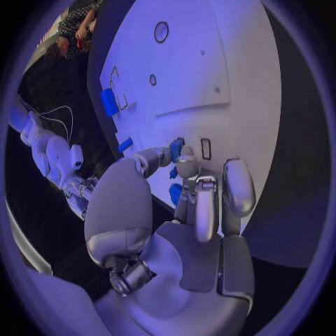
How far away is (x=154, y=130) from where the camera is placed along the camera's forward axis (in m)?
0.161

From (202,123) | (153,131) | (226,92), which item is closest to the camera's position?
(226,92)

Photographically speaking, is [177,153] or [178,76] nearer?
[178,76]

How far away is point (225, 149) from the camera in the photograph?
98 millimetres

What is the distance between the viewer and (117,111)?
0.219m

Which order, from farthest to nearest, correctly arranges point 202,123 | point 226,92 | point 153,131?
point 153,131
point 202,123
point 226,92

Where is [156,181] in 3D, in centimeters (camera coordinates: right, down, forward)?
(-3.9, 3.3, 27.2)

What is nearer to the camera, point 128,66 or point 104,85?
point 128,66

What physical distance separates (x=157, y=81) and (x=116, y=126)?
0.234 metres

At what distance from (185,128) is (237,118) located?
64 millimetres

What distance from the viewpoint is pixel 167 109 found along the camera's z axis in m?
0.119

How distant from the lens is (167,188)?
0.248m

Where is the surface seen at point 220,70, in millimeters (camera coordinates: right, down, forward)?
(47, -72, 62)

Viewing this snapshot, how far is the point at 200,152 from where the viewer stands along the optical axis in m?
0.120

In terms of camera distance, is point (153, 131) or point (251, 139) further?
point (153, 131)

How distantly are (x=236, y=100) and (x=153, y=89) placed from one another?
0.356 ft

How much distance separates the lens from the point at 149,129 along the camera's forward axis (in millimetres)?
168

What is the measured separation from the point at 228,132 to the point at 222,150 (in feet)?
0.064

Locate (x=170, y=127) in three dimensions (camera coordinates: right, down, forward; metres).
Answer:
(0.001, -0.048, 0.135)

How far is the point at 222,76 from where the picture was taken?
0.211 feet

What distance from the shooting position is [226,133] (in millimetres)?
89

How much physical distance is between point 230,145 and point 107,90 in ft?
0.929

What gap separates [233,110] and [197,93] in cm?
4.0
